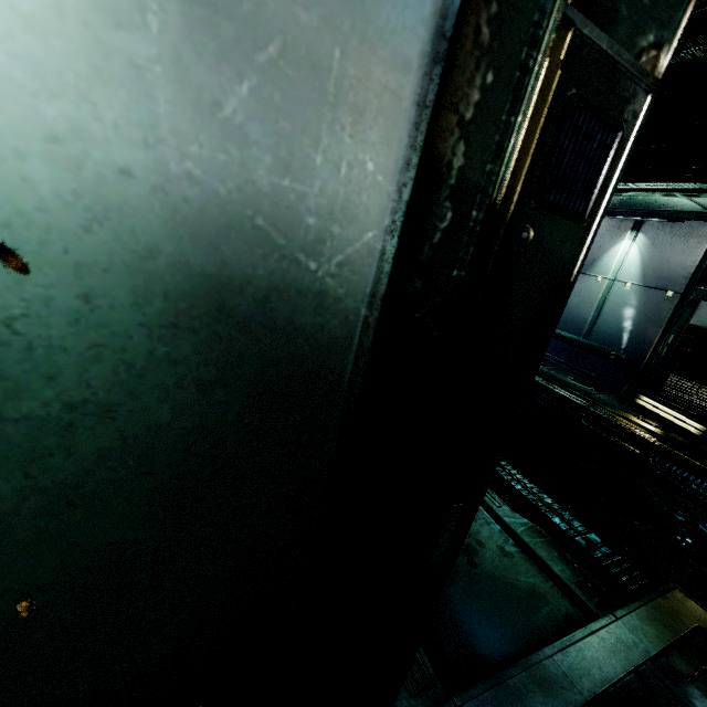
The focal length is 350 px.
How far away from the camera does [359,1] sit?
1.40 ft

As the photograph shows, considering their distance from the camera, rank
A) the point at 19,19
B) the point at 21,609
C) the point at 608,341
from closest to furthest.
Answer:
the point at 19,19 < the point at 21,609 < the point at 608,341

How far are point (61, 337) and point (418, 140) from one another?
549mm

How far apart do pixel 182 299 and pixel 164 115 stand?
0.69 feet

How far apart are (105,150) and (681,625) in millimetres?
4269

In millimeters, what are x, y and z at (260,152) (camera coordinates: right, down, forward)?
(-118, -253, 446)

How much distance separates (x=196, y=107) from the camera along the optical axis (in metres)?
0.40

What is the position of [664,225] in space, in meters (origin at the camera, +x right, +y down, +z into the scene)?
(7.99, -3.28, 9.09)

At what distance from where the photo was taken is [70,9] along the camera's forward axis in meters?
0.34

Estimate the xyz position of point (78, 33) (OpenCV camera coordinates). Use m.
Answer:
(-0.27, -0.31, 0.34)

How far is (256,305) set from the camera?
519 mm

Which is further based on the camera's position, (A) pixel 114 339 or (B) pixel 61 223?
(A) pixel 114 339

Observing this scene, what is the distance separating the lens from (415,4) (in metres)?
0.45

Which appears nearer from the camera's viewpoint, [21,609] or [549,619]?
[21,609]

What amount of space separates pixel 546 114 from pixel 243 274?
0.57 m

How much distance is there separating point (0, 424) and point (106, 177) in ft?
1.10

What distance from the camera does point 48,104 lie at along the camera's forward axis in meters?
0.35

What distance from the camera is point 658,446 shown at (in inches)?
243

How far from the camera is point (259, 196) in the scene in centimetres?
46

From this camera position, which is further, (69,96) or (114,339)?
(114,339)

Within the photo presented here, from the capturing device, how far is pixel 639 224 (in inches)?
377

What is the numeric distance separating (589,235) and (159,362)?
858mm

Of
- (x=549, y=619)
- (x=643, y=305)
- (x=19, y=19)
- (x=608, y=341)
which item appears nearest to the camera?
(x=19, y=19)
